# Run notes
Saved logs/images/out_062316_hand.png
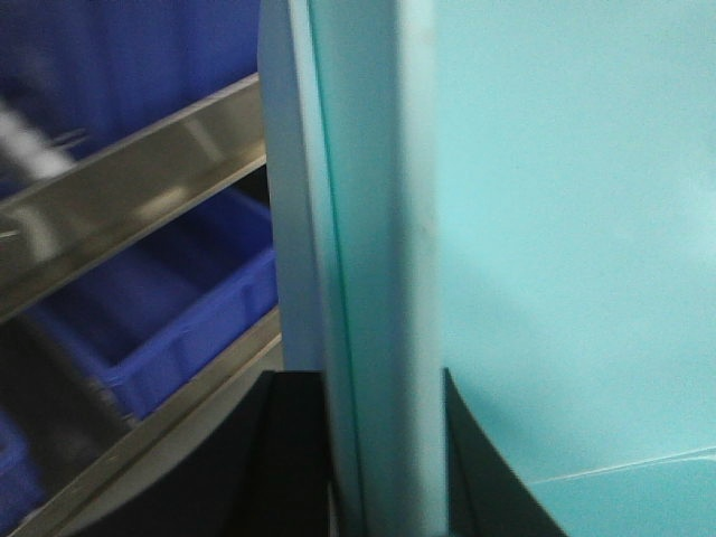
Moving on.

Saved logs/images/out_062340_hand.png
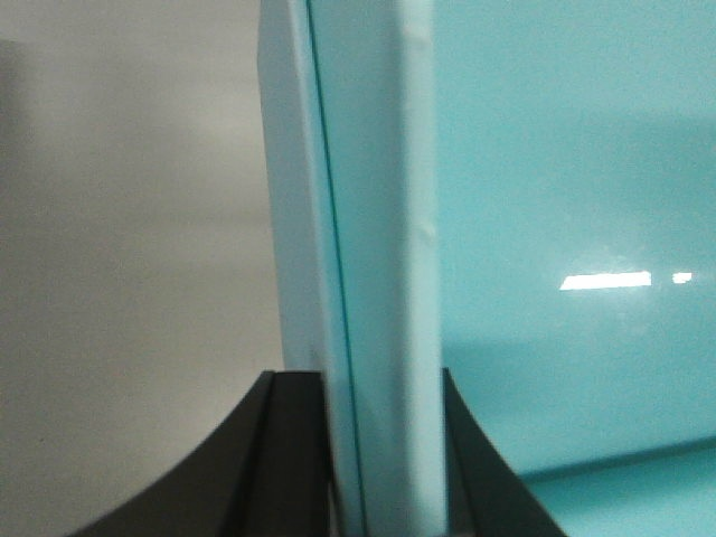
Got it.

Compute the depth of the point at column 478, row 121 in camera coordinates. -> 15.7 cm
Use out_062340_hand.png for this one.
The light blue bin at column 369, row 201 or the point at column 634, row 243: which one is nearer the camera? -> the light blue bin at column 369, row 201
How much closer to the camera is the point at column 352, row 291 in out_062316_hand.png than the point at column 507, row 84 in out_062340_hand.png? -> 7.5 cm
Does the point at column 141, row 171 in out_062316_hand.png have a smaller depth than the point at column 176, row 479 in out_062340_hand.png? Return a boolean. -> false
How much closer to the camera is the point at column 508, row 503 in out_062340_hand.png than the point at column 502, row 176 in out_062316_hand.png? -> 10.1 cm
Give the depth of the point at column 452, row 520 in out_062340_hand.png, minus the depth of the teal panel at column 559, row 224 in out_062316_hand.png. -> -11.0 cm
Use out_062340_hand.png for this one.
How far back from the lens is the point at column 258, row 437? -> 8.2 cm
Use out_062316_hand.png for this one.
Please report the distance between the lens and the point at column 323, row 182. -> 9.2 cm
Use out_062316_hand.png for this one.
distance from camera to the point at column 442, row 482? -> 7.2 cm
